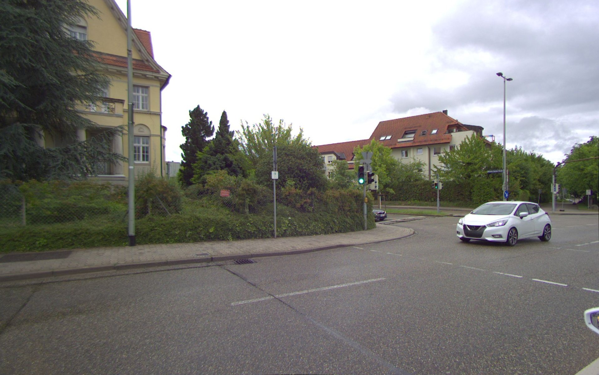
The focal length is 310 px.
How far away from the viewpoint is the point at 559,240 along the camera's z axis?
10600 mm

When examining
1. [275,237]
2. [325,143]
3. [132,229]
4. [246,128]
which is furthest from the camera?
[325,143]

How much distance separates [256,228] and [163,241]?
2.88 m

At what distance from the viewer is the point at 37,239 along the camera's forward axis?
738 cm

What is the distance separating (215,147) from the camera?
65.6 ft

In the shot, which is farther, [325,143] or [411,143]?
[325,143]

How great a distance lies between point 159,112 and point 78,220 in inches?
587

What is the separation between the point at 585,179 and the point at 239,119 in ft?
175

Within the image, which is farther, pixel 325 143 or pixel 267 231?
pixel 325 143

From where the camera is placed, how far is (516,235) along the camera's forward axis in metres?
10.4

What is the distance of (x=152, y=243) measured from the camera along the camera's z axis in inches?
330

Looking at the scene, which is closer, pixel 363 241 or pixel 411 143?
pixel 363 241

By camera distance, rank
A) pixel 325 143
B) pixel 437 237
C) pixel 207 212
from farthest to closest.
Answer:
pixel 325 143, pixel 437 237, pixel 207 212

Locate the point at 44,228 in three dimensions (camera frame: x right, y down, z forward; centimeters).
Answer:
(-630, 92, 752)

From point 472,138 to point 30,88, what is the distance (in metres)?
40.6

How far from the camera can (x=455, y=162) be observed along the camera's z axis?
119 feet

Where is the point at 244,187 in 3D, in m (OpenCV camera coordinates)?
(-1.88, -0.09, 10.07)

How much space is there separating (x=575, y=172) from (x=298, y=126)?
53032 mm

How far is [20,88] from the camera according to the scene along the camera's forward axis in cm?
955

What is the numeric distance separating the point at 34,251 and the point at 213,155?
13.0m

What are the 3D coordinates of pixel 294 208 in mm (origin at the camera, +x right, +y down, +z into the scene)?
(-275, 749, 12637)

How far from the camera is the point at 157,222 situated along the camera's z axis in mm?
8721

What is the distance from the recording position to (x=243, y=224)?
9985 millimetres
